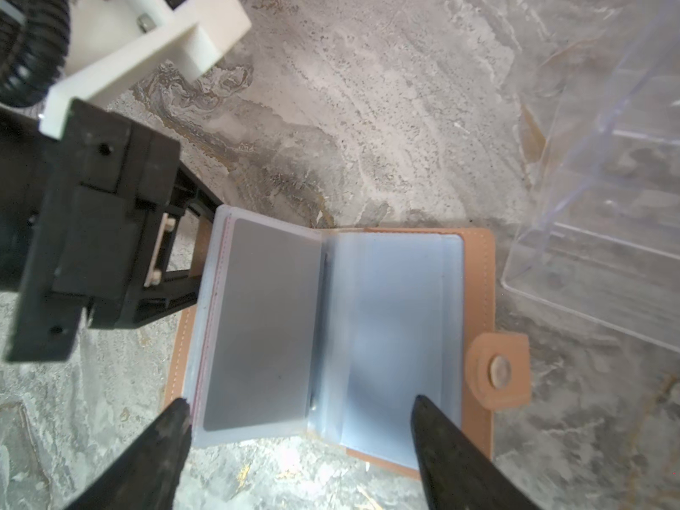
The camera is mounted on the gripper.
**Give the 3D distance separating the surface at column 21, row 492 and the surface at column 497, row 72. (Unit: cm)**
approx. 40 centimetres

**Tell me the distance from the viewpoint to the surface at column 71, row 335. (Unit: cm)**
approx. 7 centimetres

**Say the depth of the surface at column 406, row 258. (Unit: cm)**
approx. 13 centimetres

**Depth estimate for the surface at column 109, row 179, please. (Unit: cm)**
approx. 7 centimetres

**Roughly how far is the surface at column 71, row 335 from the surface at column 288, row 150 in the actual scene in cm?**
approx. 15 centimetres

**between the surface at column 497, row 72 and the surface at column 455, row 244 which is further from camera**
the surface at column 497, row 72

**i need the depth for the surface at column 288, row 150
(Unit: cm)**
approx. 18 centimetres

